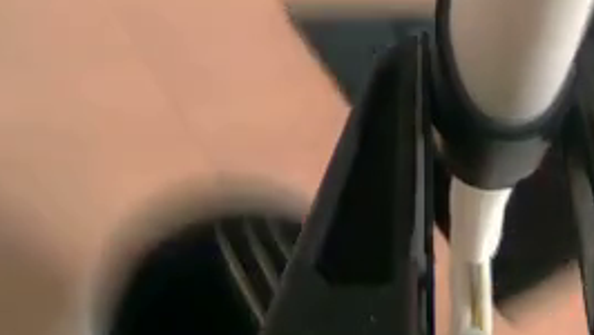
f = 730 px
Looking from the camera, how much further away is the point at (231, 7) than the point at (72, 85) in centimeters? -> approximately 15.2 cm
Which one is farther, camera-wise: the point at (103, 90) or the point at (391, 14)? -> the point at (391, 14)
Tell me the distance from the camera to the point at (329, 90). Use centimeters. -> approximately 77.0 cm
